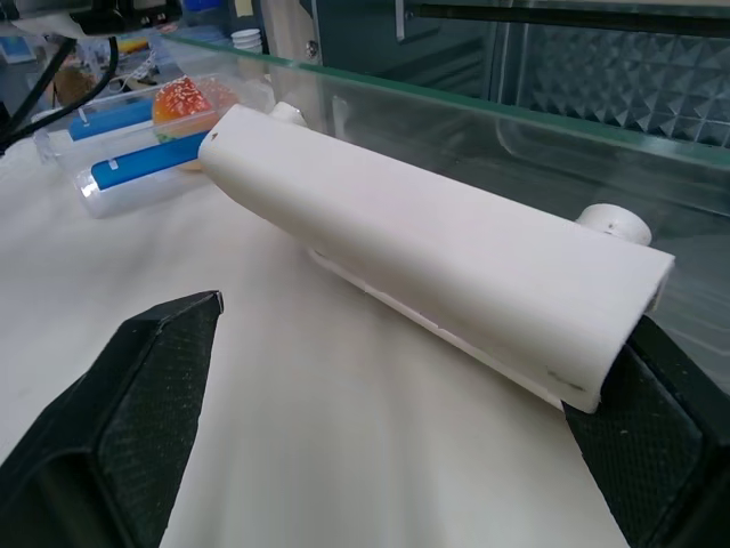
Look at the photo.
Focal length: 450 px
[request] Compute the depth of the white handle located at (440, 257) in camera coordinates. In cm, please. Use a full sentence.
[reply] The distance between the lens and the white handle located at (440, 257) is 9.0 cm.
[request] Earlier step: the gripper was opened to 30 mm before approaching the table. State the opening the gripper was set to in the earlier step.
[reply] 30 mm
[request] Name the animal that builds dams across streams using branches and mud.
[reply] The beaver
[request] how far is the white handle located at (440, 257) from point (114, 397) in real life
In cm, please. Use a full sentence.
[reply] The estimated distance from the white handle located at (440, 257) to point (114, 397) is 6.1 cm.
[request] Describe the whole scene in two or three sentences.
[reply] A long white object with two short round posts on its back sits on a pale surface, next to a clear glass or plastic panel. Two dark gripper fingers reach in from the lower corners. Further back on the left are clear plastic items with blue strips and something that looks like a seeded bun, with other clutter behind.
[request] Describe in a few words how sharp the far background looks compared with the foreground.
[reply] Softer and blurrier
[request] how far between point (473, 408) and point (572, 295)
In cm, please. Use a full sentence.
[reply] The distance of point (473, 408) from point (572, 295) is about 14.9 cm.
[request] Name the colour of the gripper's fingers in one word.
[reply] Black
